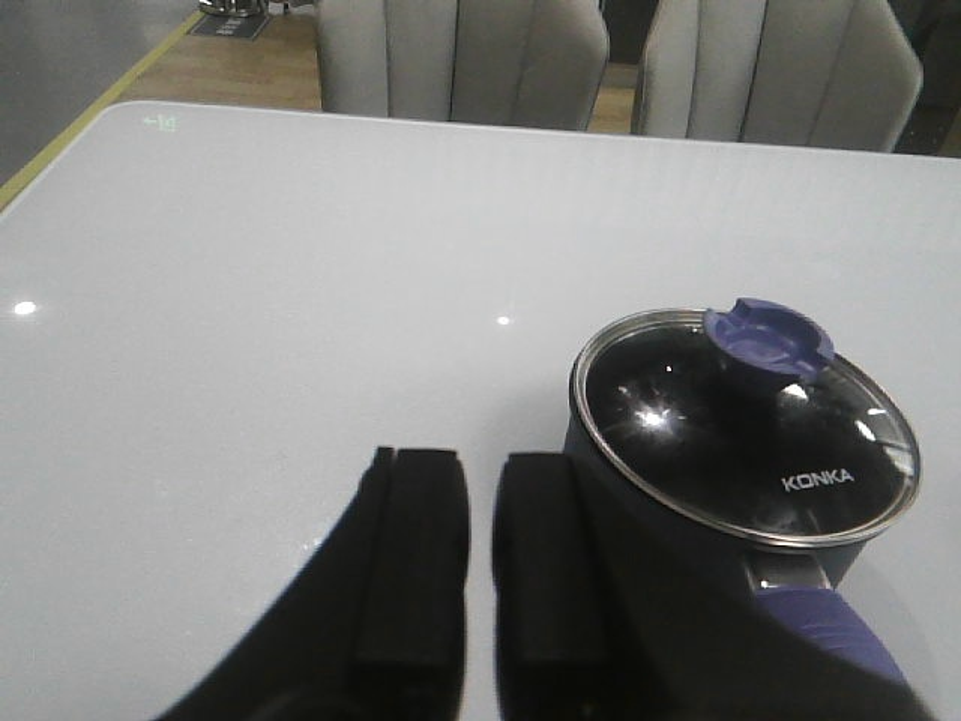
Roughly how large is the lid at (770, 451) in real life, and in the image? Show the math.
True size ≈ 16.8 cm
Edges: (635, 315), (859, 540)
Apparent size = √((859 - 635)² + (540 - 315)²) = 317 px
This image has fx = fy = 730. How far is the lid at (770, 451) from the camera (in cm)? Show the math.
Distance from the camera = focal length × true size / apparent size = 730 × 16.8 / 317 = 38.7 cm
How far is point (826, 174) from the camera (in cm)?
86.3
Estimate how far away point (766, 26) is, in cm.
129.6
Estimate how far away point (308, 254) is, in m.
0.62
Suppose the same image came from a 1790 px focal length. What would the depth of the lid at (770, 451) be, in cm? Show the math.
Distance from the camera = focal length × true size / apparent size = 1790 × 16.8 / 317 = 94.9 cm
